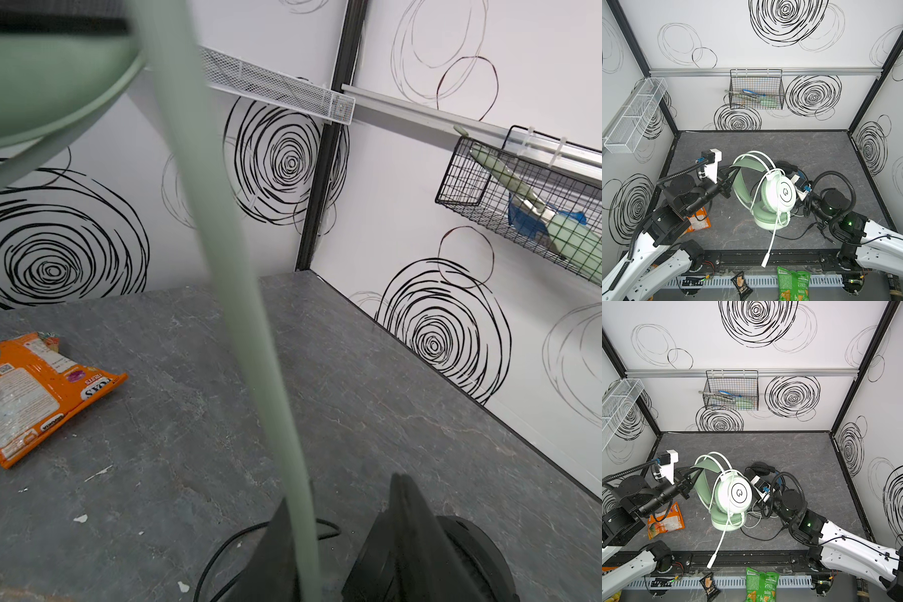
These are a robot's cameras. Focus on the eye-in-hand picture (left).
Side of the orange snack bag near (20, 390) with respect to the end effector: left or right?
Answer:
Left, that's it.
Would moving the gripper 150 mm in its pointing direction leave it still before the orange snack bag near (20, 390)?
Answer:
yep
